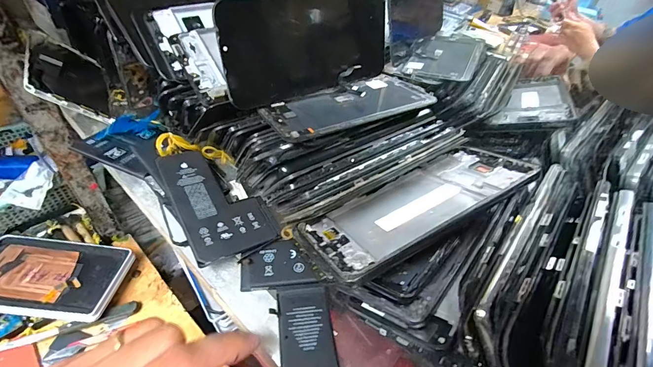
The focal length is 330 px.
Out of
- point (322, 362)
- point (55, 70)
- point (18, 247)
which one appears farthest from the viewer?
point (18, 247)

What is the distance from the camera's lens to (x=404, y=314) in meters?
0.192

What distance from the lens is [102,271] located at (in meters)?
0.439

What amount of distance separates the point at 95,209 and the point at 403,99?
449 millimetres

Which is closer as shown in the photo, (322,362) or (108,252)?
(322,362)

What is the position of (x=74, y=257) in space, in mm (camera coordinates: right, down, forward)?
(-341, 100, 443)

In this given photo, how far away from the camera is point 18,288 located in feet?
1.334

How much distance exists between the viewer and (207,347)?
0.160 metres

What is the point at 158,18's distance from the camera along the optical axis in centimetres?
28.5

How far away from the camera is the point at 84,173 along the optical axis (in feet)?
1.400

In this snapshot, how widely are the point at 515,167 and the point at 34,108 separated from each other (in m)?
0.471

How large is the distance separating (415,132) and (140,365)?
234 millimetres

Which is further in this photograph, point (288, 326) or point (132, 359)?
point (288, 326)

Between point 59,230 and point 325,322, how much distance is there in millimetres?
490

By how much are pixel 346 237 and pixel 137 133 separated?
237 mm

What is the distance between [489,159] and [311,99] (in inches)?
5.93

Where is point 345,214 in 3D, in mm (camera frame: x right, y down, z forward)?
(14, 23, 242)

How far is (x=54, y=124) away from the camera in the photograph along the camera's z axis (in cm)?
37.4

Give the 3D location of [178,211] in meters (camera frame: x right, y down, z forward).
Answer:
(-0.110, 0.021, 0.244)

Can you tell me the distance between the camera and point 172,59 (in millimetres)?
284

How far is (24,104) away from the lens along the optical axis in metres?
0.345

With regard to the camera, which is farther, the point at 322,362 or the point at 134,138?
the point at 134,138

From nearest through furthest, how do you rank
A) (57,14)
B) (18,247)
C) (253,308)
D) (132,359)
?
(132,359) → (253,308) → (57,14) → (18,247)
